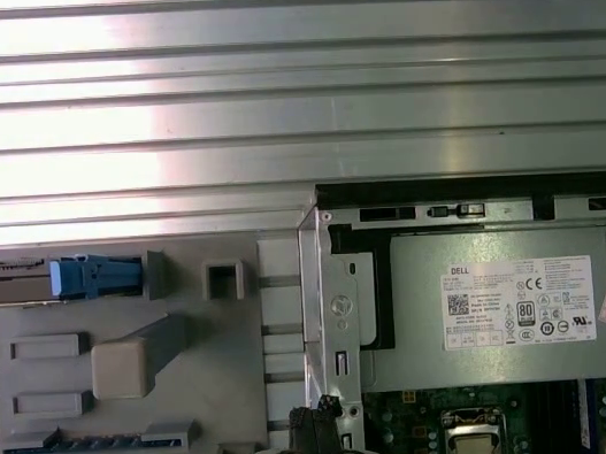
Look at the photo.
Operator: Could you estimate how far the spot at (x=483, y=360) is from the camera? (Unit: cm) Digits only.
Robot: 22.4
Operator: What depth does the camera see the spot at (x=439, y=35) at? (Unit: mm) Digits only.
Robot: 403
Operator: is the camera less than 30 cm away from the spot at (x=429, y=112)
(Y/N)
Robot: N.
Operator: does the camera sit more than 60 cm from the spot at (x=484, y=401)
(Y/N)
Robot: N.
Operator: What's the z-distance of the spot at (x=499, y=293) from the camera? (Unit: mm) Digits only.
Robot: 227
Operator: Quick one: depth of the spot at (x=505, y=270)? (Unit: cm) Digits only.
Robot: 22.8
